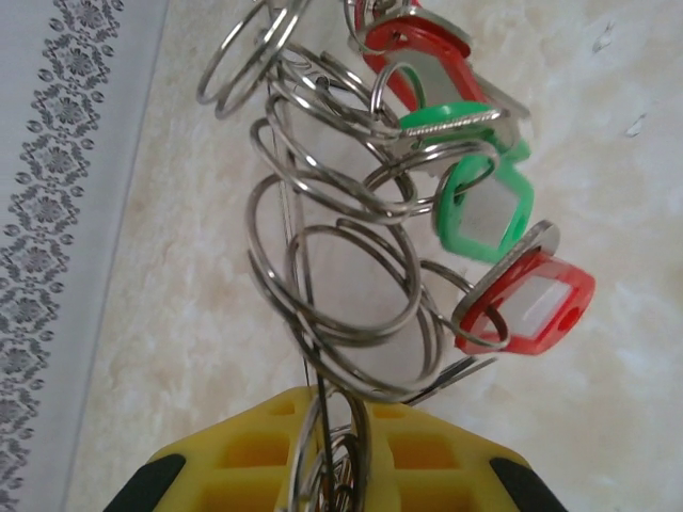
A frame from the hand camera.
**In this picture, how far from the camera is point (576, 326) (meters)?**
0.203 meters.

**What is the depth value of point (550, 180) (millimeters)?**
220 millimeters.

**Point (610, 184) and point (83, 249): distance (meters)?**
0.554 meters.

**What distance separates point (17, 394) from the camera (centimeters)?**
49.1 centimeters.

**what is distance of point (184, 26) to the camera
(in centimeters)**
48.9 centimeters.

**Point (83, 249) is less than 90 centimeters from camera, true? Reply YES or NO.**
YES.

